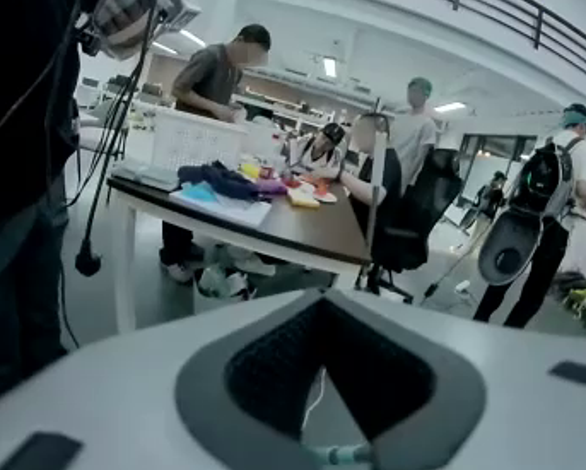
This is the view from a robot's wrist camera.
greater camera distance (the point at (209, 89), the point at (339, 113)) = the point at (339, 113)
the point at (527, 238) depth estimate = 1.15 m
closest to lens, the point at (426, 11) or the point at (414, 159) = the point at (414, 159)
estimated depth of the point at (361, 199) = 1.42 m
